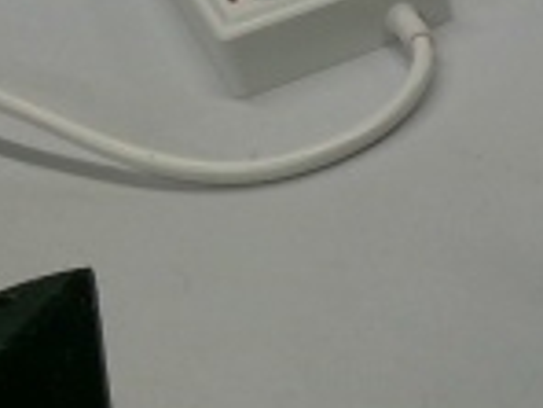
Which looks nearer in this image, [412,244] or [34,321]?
[34,321]

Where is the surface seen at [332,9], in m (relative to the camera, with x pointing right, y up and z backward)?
(0.022, 0.066, -0.277)

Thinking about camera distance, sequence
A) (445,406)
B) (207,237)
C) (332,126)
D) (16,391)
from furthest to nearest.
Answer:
(332,126) > (207,237) > (445,406) > (16,391)

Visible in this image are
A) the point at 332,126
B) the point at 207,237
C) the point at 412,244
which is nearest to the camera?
the point at 412,244

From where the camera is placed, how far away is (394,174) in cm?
23.6

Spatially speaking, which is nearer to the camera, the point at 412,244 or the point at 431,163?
the point at 412,244

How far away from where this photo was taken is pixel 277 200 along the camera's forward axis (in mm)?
240

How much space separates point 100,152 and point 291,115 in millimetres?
62

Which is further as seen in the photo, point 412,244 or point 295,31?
point 295,31

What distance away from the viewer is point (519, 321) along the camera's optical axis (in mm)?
185

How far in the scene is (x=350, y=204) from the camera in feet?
0.759

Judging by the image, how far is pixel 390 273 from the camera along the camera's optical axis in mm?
207

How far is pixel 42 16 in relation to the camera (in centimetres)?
36.9

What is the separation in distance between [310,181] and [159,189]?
0.048 meters

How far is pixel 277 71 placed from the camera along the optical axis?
28.3 centimetres

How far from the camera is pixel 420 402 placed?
0.176 m

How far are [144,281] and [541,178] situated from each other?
0.377 ft

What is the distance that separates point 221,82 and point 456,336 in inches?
5.74

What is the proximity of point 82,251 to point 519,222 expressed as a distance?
0.126m

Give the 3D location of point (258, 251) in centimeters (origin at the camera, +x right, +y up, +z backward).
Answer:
(-0.3, -1.3, -22.6)

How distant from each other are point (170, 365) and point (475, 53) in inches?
5.97

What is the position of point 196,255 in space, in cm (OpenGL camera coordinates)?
(-2.0, -1.5, -23.1)

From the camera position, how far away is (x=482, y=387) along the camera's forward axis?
0.572 feet
